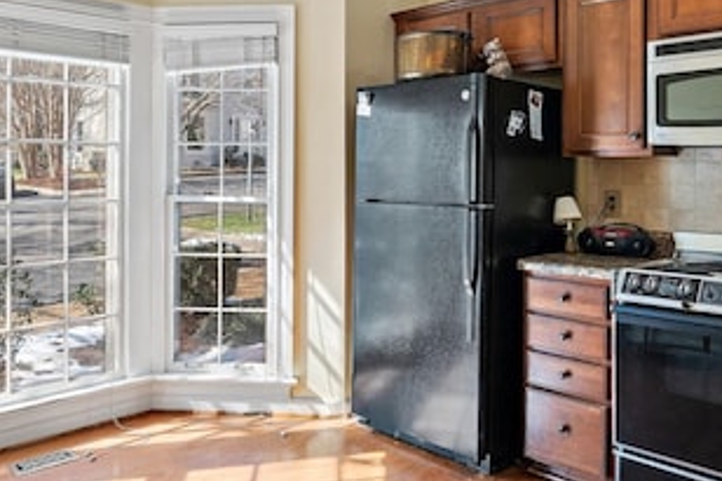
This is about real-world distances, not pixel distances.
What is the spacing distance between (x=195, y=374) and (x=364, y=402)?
925 mm

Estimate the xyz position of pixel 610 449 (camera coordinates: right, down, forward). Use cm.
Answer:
(96, 81, 314)

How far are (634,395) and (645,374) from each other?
4.0 inches

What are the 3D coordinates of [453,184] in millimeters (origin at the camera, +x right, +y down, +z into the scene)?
(393, -257, 3308)

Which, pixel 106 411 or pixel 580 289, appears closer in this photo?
pixel 580 289

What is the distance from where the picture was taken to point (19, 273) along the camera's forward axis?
3.38 metres

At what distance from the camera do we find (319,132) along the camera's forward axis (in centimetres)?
384

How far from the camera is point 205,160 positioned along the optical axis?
3.86 m

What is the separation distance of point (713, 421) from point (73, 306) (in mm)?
2825

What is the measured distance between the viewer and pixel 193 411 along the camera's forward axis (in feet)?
12.9

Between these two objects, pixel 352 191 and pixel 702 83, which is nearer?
pixel 702 83

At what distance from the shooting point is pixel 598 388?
10.3 ft

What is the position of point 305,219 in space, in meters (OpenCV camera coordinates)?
(-0.31, -0.12, 3.90)

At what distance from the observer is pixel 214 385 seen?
3.94 m

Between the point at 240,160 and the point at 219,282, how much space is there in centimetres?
67

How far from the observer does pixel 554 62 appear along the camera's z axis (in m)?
3.48

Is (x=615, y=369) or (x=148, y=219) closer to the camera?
(x=615, y=369)

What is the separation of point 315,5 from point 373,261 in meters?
1.37

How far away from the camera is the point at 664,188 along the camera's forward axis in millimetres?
3511

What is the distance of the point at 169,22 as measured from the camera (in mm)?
3697

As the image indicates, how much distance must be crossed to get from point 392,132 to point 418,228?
48cm
